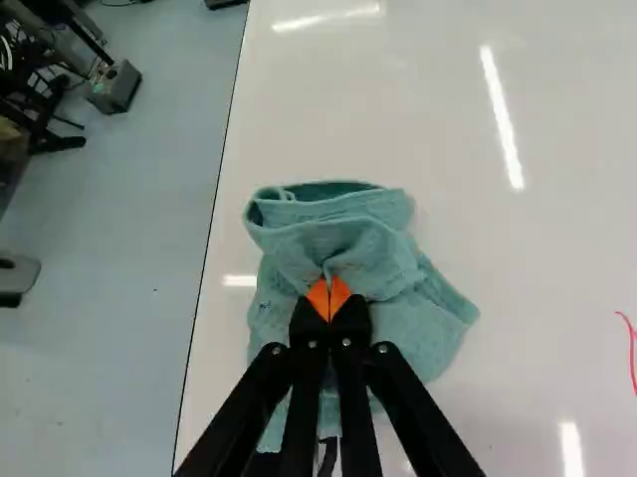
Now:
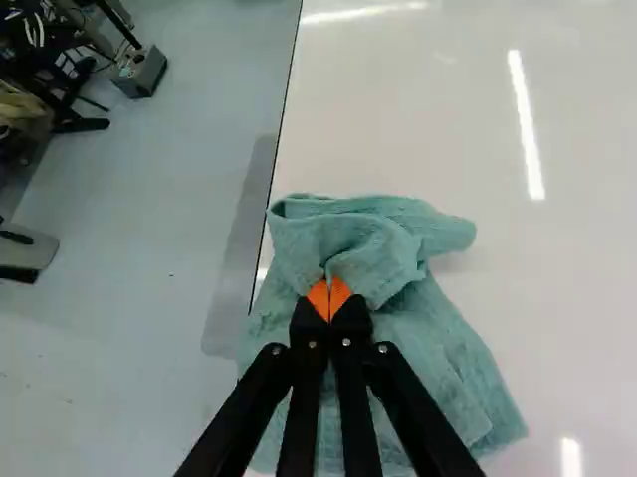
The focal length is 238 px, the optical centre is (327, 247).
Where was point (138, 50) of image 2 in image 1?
[110, 66]
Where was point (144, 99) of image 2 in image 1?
[120, 115]
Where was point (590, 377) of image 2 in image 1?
[502, 362]
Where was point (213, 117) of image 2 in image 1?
[189, 129]
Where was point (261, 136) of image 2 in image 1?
hidden
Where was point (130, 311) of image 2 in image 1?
[115, 329]
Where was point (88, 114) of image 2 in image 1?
[63, 133]
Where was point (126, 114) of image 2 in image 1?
[102, 130]
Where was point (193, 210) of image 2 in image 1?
[173, 222]
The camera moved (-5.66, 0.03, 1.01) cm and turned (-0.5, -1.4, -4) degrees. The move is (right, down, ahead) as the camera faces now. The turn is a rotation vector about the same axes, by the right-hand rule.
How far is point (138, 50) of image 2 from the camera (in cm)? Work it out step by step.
Match in image 1: (110, 66)
Lens distortion: too large to triangulate
Depth ≈ 162.8 cm
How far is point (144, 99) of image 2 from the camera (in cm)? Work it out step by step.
Match in image 1: (120, 115)
Lens distortion: small
Corrected for the turn = (120, 115) rotated by (0.5, 1.4, 4) degrees = (139, 101)
Disparity in x = 139 − 144 = -5 px, too small to triangulate
Depth ≈ 168.4 cm
